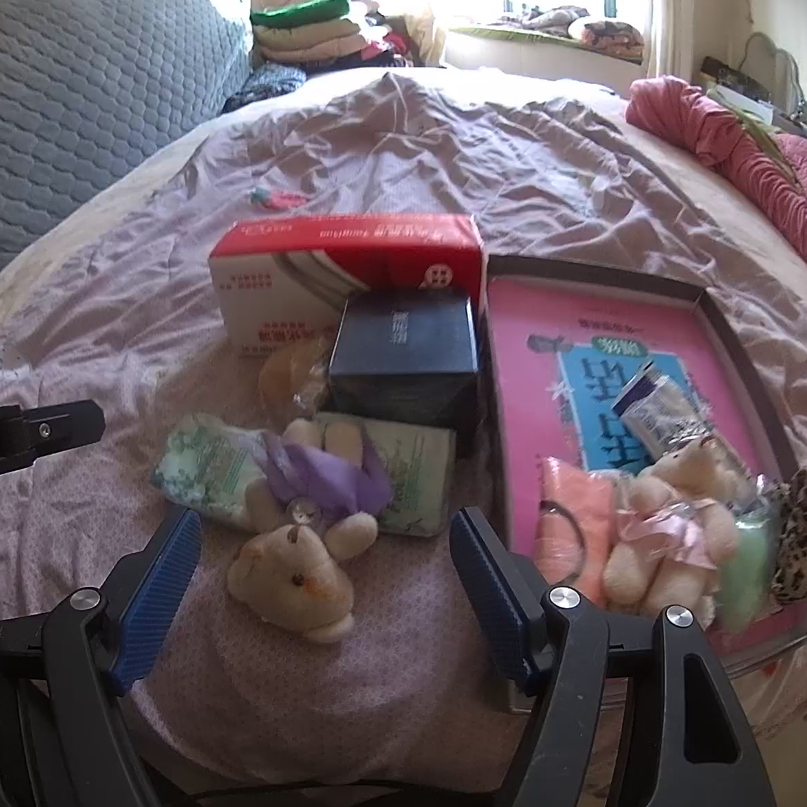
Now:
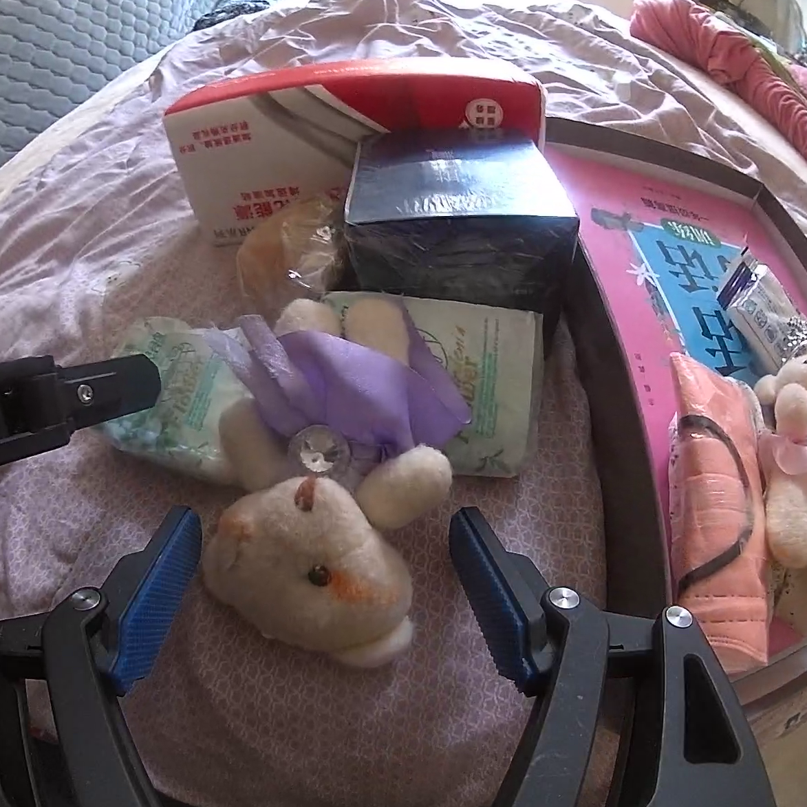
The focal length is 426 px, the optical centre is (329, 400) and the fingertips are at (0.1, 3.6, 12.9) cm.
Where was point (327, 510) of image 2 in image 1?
[304, 543]
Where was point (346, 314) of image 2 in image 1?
[326, 429]
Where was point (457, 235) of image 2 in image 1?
[399, 383]
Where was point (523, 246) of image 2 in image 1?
[443, 390]
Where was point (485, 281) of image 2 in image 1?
[419, 410]
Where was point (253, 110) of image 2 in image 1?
[274, 265]
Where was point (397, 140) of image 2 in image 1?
[373, 299]
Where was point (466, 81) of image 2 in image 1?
[426, 250]
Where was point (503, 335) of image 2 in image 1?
[427, 445]
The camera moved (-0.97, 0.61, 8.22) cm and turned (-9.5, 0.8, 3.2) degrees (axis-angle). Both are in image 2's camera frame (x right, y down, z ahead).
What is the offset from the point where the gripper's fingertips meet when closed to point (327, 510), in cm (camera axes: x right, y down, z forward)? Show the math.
Same point in image 1: (304, 543)
Lens distortion: too large to triangulate
Depth ≈ 9.2 cm
Right of the camera = (x − centre x) × depth / focal length = (327 − 329) × 9.2 / 426 = 0.0 cm
Down from the camera = (y − centre y) × depth / focal length = (510 − 400) × 9.2 / 426 = 2.4 cm
From the fingertips = (right, down, depth) − fingertips = (0.0, 2.4, 9.2) − (0.1, 3.6, 12.9) = (-0.1, -1.2, -3.7) cm
Between the fingers? no
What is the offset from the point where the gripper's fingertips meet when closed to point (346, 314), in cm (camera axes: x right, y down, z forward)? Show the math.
Same point in image 1: (326, 429)
Lens distortion: small
Without the rotation = (326, 429) rotated by (9.5, -0.8, -3.2) degrees = (320, 359)
Disparity in y = 359 − 314 = 45 px
Pixels from centre = 359 − 400 = -41 px
Depth = (focal length × move down − pixels from centre × move ahead) / disparity = (426 × 0.61 − (-41) × 8.22) / 45 = (259.86 − (-337.02)) / 45 = 596.88 / 45 = 13.3 cm
Right of the camera = (x − centre x) × depth / focal length = (346 − 329) × 13.3 / 426 = 0.5 cm
Down from the camera = (y − centre y) × depth / focal length = (314 − 400) × 13.3 / 426 = -2.7 cm
From the fingertips = (right, down, depth) − fingertips = (0.5, -2.7, 13.3) − (0.1, 3.6, 12.9) = (0.4, -6.3, 0.4) cm
Between the fingers? no
